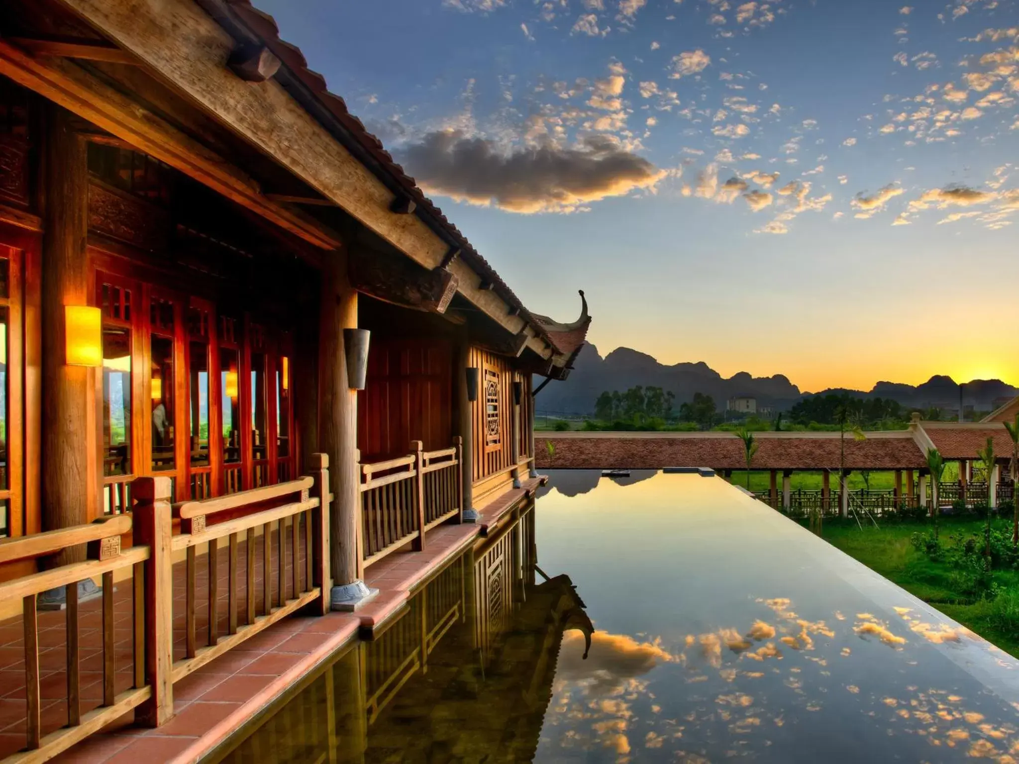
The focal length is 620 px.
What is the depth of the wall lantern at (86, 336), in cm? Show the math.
Edges: (83, 305), (84, 366)
Real span ≈ 36.8 cm
Apparent span = √((84 − 83)² + (366 − 305)²) = 61 px
Distance from the camera = focal length × real span ÷ apparent span = 620 × 36.8 ÷ 61 = 374.0 cm
